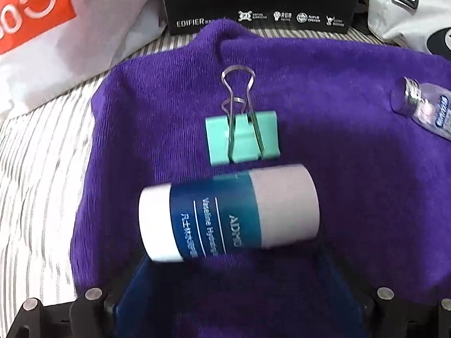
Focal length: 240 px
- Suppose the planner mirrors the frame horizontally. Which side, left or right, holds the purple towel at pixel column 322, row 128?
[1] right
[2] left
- 2
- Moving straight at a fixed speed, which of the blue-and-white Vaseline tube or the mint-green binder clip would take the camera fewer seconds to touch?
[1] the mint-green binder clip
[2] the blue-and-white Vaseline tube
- 2
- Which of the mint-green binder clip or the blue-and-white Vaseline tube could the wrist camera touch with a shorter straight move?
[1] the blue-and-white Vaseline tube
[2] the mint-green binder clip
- 1
